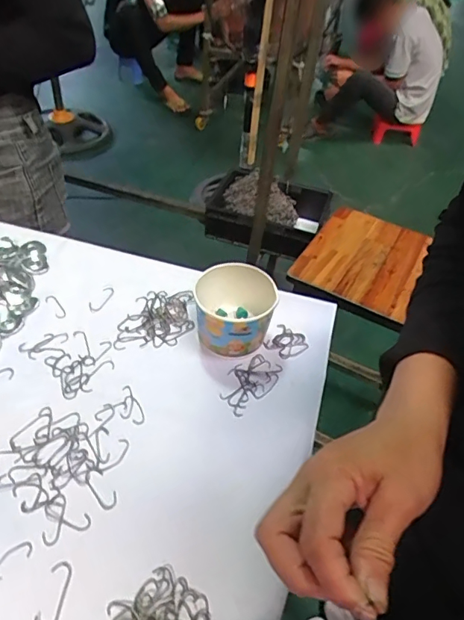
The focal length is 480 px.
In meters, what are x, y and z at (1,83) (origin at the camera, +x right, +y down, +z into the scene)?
(-0.351, -0.345, 0.736)

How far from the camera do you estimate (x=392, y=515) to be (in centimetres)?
24.7

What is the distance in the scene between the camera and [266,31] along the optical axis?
2052 mm

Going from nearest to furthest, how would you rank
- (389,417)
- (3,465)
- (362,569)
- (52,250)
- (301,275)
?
(362,569) → (389,417) → (3,465) → (52,250) → (301,275)

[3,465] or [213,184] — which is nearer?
[3,465]

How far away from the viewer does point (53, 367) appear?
541 mm

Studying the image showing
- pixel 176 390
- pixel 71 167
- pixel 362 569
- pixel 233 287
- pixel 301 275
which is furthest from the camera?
pixel 71 167

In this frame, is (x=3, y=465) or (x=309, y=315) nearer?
(x=3, y=465)

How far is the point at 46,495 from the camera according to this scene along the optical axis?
1.441 ft

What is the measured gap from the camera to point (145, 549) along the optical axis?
414 millimetres

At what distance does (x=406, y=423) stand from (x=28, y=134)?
2.675ft

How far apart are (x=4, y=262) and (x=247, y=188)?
1.061 meters

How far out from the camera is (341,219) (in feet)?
3.668

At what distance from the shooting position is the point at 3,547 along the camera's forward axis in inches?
16.00

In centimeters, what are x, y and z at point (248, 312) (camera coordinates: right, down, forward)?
(2.1, 0.3, 61.7)

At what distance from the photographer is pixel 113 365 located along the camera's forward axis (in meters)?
0.551

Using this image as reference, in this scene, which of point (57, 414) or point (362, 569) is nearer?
point (362, 569)

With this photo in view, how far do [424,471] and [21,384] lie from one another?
0.423 m

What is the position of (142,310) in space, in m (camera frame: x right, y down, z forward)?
(-0.113, 0.000, 0.615)

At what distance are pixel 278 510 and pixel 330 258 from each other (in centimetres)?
81.4

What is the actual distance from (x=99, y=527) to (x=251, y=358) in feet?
0.792

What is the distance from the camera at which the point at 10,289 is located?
610mm

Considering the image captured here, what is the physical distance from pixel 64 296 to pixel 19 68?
14.37 inches
